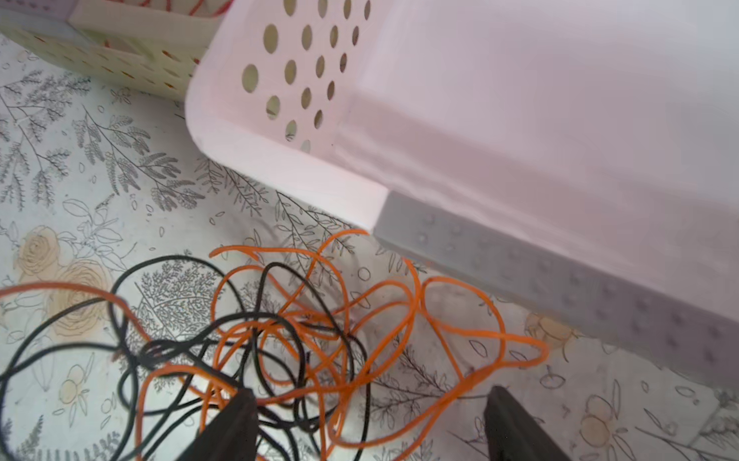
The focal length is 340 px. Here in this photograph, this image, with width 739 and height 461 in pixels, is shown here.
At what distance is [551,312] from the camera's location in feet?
0.237

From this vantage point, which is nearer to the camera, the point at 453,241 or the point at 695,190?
the point at 453,241

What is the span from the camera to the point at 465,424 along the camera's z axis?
14.3cm

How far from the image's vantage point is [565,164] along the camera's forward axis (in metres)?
0.155

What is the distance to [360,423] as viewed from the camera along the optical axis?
0.491ft

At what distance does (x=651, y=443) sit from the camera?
0.132 meters

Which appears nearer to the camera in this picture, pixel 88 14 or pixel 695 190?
pixel 88 14

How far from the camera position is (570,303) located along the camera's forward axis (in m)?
0.070

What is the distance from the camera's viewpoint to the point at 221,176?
18.7 centimetres

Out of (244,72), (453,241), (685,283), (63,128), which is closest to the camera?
(453,241)

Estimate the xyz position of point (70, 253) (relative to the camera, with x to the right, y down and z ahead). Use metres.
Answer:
(-0.169, 0.012, 0.192)

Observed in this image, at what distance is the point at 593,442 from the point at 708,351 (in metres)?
0.093

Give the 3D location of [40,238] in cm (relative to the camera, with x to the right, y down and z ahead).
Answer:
(-19.2, 0.4, 19.7)

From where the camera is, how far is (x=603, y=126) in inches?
6.12

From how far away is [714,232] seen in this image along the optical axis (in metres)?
0.139

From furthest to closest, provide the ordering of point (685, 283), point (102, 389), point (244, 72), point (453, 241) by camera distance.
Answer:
point (102, 389) → point (685, 283) → point (244, 72) → point (453, 241)

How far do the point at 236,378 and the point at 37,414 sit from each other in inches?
4.28

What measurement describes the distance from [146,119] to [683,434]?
298mm

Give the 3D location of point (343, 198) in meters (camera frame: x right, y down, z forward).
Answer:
(-0.006, -0.007, 0.082)

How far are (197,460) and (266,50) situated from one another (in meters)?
0.107

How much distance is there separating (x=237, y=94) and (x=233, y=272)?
0.316ft

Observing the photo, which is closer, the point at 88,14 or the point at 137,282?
the point at 88,14
